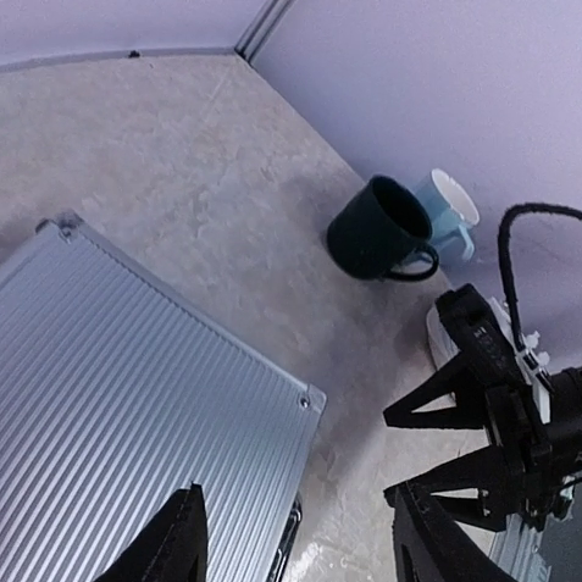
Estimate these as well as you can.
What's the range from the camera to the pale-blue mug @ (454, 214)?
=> About 45.3 cm.
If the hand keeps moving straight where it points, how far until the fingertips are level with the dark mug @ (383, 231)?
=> 34.0 cm from the fingertips.
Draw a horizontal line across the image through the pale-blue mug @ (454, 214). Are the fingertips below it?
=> Yes.
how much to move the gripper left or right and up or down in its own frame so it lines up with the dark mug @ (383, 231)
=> It's 8.9 cm to the right and 4.1 cm down.
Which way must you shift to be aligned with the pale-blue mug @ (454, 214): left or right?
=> Right, that's it.
